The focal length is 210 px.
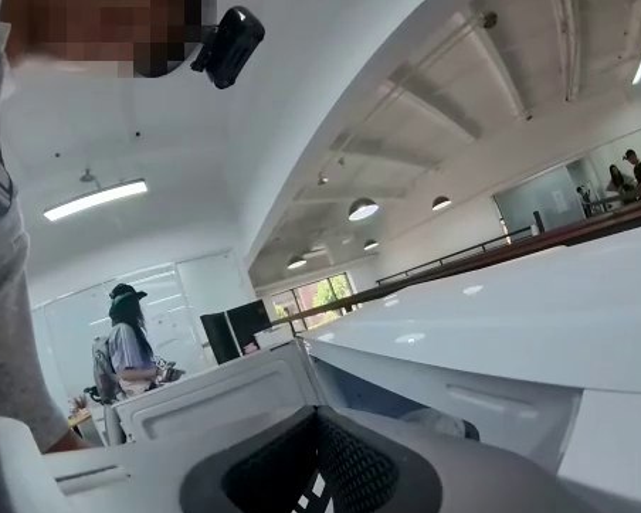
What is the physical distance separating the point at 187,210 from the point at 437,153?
17.766ft

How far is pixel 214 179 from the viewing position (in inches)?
132.96

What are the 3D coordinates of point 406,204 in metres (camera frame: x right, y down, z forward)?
(2.266, -1.423, 5.559)

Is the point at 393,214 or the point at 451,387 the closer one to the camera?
the point at 451,387

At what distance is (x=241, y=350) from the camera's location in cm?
160.0

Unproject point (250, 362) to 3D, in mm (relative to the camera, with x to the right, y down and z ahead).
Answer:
(-109, 160, 293)

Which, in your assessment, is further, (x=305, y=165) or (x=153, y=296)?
(x=153, y=296)

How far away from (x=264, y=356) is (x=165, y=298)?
322.3cm

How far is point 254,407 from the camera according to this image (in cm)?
27.9

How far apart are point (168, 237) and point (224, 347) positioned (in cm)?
242.8

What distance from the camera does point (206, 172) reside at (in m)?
3.139

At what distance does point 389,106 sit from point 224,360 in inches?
162.12

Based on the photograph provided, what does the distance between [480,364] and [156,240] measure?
375.7cm

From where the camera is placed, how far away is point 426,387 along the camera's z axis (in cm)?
8.8

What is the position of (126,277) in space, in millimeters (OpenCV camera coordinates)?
(-2797, 181, 2476)

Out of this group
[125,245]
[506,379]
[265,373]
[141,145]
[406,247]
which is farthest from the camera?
[406,247]

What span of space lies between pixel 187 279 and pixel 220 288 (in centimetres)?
51.0

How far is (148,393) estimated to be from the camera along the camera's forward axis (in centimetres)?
24.3

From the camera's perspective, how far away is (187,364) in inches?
98.24

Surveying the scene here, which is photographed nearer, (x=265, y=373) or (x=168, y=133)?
(x=265, y=373)

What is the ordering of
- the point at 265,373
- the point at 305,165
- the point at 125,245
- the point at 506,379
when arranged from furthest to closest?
1. the point at 125,245
2. the point at 305,165
3. the point at 265,373
4. the point at 506,379

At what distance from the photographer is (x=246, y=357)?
29.5cm

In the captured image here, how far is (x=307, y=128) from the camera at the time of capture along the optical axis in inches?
59.18
